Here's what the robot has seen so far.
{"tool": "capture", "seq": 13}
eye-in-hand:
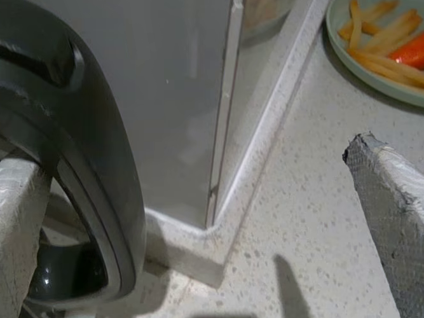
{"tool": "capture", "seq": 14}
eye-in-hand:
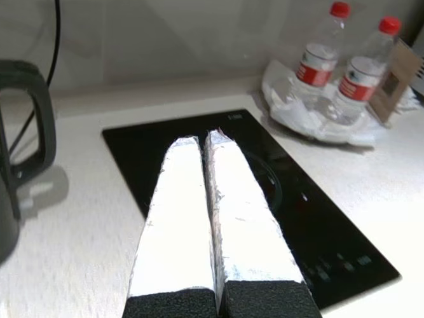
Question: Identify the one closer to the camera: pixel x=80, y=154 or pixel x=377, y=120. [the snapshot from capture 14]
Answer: Pixel x=80, y=154

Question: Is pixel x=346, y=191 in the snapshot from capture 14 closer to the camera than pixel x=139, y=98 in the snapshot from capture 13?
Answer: No

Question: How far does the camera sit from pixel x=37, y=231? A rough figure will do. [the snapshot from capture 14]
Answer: Roughly 0.53 metres

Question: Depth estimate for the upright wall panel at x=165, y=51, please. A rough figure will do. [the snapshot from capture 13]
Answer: Roughly 0.16 metres

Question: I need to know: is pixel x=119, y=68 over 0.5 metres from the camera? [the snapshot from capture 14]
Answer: Yes

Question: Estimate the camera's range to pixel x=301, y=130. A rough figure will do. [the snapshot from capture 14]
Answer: Roughly 0.81 metres

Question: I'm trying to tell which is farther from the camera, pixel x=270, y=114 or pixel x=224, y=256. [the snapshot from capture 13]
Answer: Pixel x=270, y=114

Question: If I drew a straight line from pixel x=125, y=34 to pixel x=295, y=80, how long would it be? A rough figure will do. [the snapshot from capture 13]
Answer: Roughly 0.22 metres

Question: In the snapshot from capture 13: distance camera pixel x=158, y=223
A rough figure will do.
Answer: Roughly 0.26 metres

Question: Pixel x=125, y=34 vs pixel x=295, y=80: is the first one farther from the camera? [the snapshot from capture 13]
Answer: No

